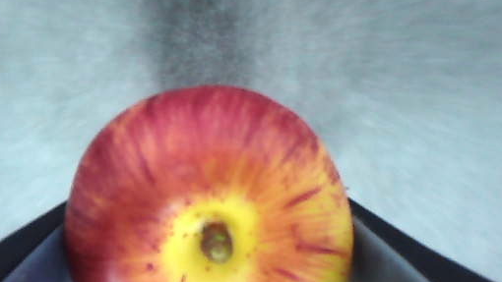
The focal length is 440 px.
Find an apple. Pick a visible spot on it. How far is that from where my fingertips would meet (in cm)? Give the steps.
Where the fingertips would meet: at (212, 203), depth ≈ 13.4 cm
Apple: at (208, 205), depth ≈ 9.2 cm
Forward = object depth - fingertip depth = 9.2 - 13.4 = -4.2 cm
Right of the fingertips ≈ -0.1 cm
Down from the fingertips ≈ -0.8 cm
Straight-line distance = sqrt(forward^2 + right^2 + down^2) = sqrt((-4.2)^2 + (-0.1)^2 + (-0.8)^2) = 4.3 cm
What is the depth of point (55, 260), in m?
0.102
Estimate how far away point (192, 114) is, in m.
0.096
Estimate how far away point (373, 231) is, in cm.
10.5
